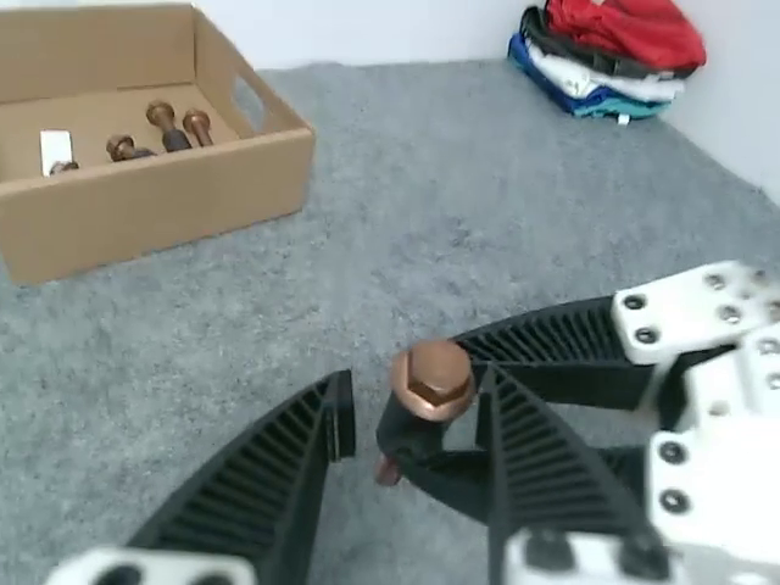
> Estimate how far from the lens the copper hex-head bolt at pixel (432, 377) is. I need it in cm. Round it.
around 13 centimeters
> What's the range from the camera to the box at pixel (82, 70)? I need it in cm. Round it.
around 42 centimeters
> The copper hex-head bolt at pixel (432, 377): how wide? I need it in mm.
around 19 millimeters
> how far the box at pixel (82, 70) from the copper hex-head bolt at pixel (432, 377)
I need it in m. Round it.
around 0.42 meters
